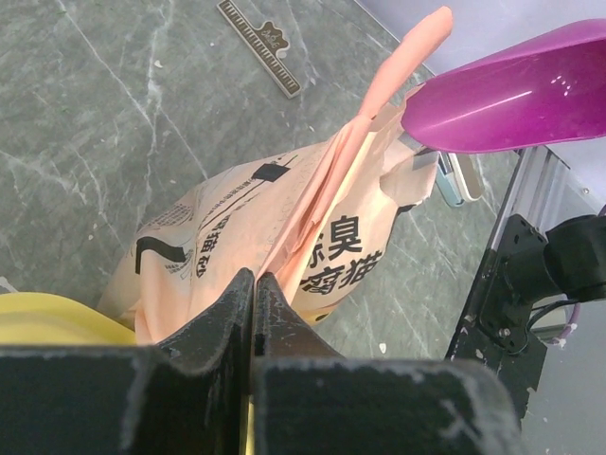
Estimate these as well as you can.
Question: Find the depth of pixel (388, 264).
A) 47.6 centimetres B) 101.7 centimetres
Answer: A) 47.6 centimetres

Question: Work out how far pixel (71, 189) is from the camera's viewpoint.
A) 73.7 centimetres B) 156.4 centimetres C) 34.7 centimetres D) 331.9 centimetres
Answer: C) 34.7 centimetres

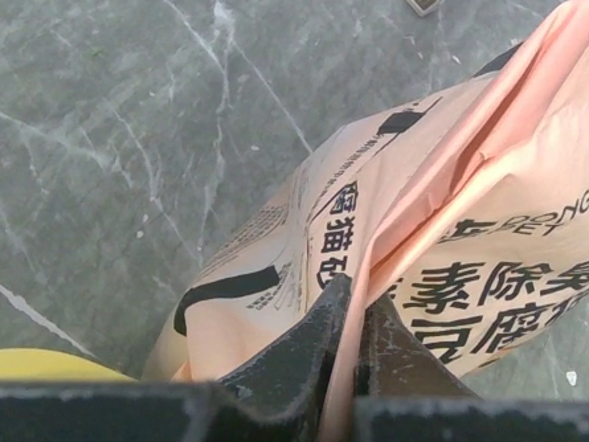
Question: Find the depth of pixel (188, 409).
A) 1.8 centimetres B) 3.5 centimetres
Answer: B) 3.5 centimetres

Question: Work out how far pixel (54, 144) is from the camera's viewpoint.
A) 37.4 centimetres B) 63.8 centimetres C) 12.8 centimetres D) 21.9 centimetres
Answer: A) 37.4 centimetres

